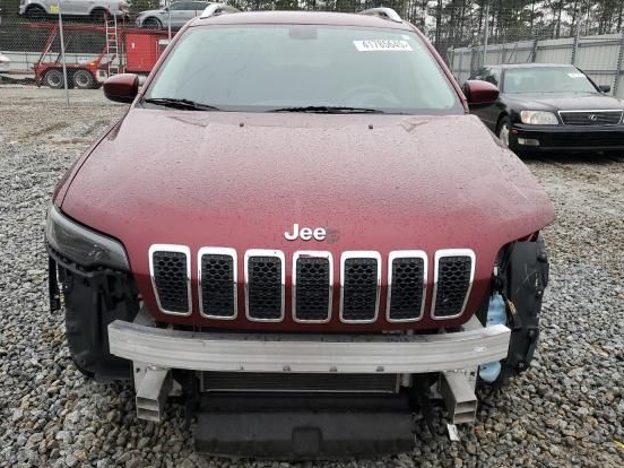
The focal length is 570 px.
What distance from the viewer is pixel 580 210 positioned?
6136mm

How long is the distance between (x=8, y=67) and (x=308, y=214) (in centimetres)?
2524

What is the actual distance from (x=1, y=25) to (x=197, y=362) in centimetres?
2676

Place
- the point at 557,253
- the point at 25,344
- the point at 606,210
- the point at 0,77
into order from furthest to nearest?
the point at 0,77
the point at 606,210
the point at 557,253
the point at 25,344

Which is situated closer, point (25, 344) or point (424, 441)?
point (424, 441)

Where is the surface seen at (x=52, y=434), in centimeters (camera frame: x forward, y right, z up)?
(229, -105, -81)

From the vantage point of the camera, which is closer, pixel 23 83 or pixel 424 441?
pixel 424 441

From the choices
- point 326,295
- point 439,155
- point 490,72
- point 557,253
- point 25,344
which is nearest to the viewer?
point 326,295

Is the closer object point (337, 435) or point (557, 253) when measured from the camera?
point (337, 435)

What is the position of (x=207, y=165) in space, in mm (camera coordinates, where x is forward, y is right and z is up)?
(2124, -390, 255)

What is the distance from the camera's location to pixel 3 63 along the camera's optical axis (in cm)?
2233

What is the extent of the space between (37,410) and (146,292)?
108cm

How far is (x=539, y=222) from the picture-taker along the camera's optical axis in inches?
79.9

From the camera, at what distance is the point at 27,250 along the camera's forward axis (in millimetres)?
4406

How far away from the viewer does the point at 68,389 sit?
259 cm

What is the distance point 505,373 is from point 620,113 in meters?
7.42

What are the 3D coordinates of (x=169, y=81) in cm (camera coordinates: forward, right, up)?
(303, -76, 81)

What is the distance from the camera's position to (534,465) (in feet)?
7.29

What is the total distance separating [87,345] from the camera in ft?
6.58

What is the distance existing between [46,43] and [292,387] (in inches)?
996

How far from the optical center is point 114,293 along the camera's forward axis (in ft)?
6.28

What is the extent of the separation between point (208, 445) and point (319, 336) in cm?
56

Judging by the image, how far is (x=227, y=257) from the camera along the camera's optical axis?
1.74 metres
